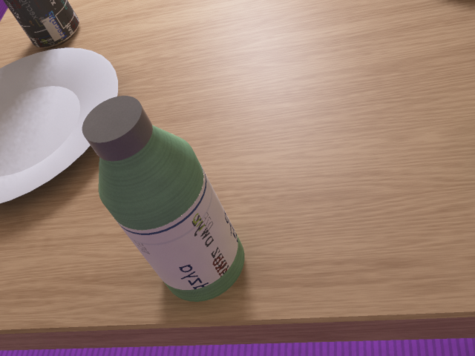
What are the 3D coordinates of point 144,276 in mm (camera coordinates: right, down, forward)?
(-60, 63, 371)

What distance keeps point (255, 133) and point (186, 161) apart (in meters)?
0.144

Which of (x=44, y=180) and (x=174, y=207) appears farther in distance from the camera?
(x=44, y=180)

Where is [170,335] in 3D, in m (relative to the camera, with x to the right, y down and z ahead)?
(-0.041, 0.096, 0.353)

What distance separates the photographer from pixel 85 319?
36.3 centimetres

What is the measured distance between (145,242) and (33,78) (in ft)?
1.011

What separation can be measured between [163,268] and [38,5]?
0.342m

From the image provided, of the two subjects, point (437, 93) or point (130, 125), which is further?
point (437, 93)

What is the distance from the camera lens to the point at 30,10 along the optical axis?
0.546m

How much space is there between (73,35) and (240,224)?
0.323 m

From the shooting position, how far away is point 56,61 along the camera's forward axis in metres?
0.543

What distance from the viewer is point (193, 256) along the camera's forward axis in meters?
0.313

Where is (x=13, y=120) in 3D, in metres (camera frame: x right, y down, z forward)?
(-0.200, -0.051, 0.516)

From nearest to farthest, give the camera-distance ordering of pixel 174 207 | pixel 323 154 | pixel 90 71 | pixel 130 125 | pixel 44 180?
pixel 130 125 < pixel 174 207 < pixel 323 154 < pixel 44 180 < pixel 90 71

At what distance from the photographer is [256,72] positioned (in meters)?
0.468

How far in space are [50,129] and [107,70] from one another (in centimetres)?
7.1

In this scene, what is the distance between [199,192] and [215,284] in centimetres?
7.0

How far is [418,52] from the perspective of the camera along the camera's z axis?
0.428 m

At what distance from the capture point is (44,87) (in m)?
0.536

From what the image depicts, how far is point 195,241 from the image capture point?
0.306m

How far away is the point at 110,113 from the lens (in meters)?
0.270

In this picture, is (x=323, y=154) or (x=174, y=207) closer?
(x=174, y=207)

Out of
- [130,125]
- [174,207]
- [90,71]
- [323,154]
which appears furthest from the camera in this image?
[90,71]
